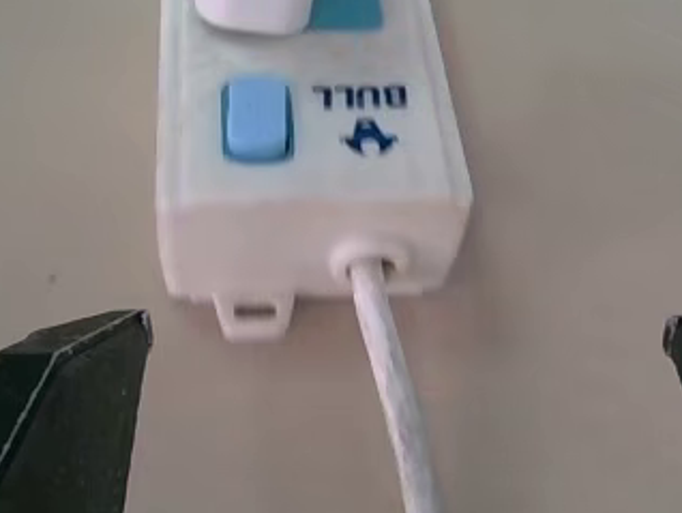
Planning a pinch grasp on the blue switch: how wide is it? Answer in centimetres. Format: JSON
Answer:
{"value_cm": 1.2}
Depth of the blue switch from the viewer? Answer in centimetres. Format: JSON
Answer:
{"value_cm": 15.4}
